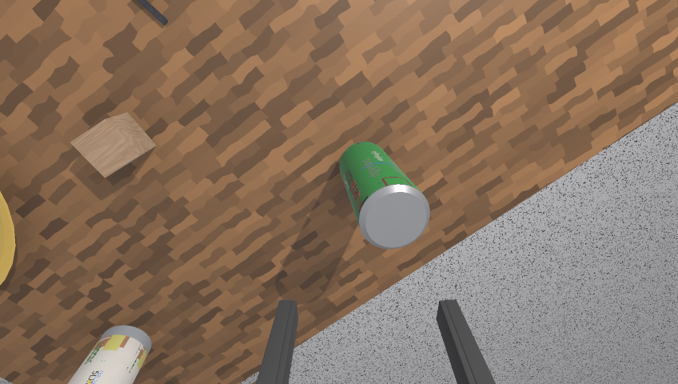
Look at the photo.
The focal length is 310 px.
Q1. how far away is the can near [383, 197] from the camera in this shot
A1. about 0.22m

Q2. I'm trying to tell which is farther from the camera, point [392, 365] or the cube near [113, 143].
A2. point [392, 365]

Q3. Answer this for the image: point [648, 256] closer to the camera than point [240, 267]?
A3. no

Q4. Which lies at the greater depth: point [394, 258] or point [657, 219]?
A4. point [657, 219]

Q5. From point [648, 256], how far is the can near [383, 197]?
A5. about 1.85m

